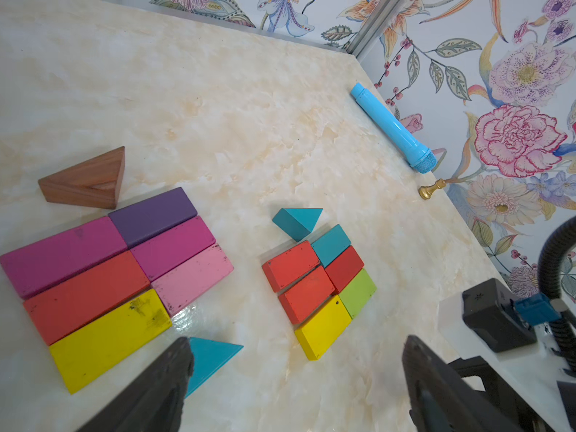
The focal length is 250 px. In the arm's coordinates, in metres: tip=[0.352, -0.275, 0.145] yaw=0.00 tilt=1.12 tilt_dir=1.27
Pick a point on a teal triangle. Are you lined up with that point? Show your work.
Teal triangle: at (214, 353)
Where the gripper would land if lowered vertically: (219, 363)
Gap right in the image ≈ -0.005 m
Gap up in the image ≈ 0.006 m
Image right, in the arm's axes = (cos(yaw), sin(yaw)) = (cos(0.00), sin(0.00)) = (1.000, 0.000)
Image up, in the arm's axes = (-sin(yaw), cos(yaw)) = (0.000, 1.000)
Move = gap right · image right + gap up · image up = -0.005 · (1.000, 0.000) + 0.006 · (0.000, 1.000) = (-0.005, 0.006) m
Target = tip + move = (0.352, -0.275) + (-0.005, 0.006) = (0.347, -0.269) m
Length of the move = √((-0.005)² + 0.006²) = 0.008 m
Lined up (within 0.02 m)? 0.008 < 0.02, so yes
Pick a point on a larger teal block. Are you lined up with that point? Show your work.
Larger teal block: at (332, 243)
Where the gripper would land if lowered vertically: (219, 363)
Gap right in the image ≈ 0.122 m
Gap up in the image ≈ 0.124 m
Image right, in the arm's axes = (cos(yaw), sin(yaw)) = (cos(0.00), sin(0.00)) = (1.000, 0.000)
Image up, in the arm's axes = (-sin(yaw), cos(yaw)) = (0.000, 1.000)
Move = gap right · image right + gap up · image up = 0.122 · (1.000, 0.000) + 0.124 · (0.000, 1.000) = (0.122, 0.124) m
Target = tip + move = (0.352, -0.275) + (0.122, 0.124) = (0.474, -0.151) m
Length of the move = √(0.122² + 0.124²) = 0.174 m
Lined up (within 0.02 m)? 0.174 ≥ 0.02, so no
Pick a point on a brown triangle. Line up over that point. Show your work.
Brown triangle: at (88, 184)
Where the gripper would land if lowered vertically: (219, 363)
Gap right in the image ≈ -0.114 m
Gap up in the image ≈ 0.103 m
Image right, in the arm's axes = (cos(yaw), sin(yaw)) = (cos(0.00), sin(0.00)) = (1.000, 0.000)
Image up, in the arm's axes = (-sin(yaw), cos(yaw)) = (0.000, 1.000)
Move = gap right · image right + gap up · image up = -0.114 · (1.000, 0.000) + 0.103 · (0.000, 1.000) = (-0.114, 0.103) m
Target = tip + move = (0.352, -0.275) + (-0.114, 0.103) = (0.238, -0.172) m
Length of the move = √((-0.114)² + 0.103²) = 0.154 m
Lined up already (within 0.02 m)? 0.154 ≥ 0.02, so no
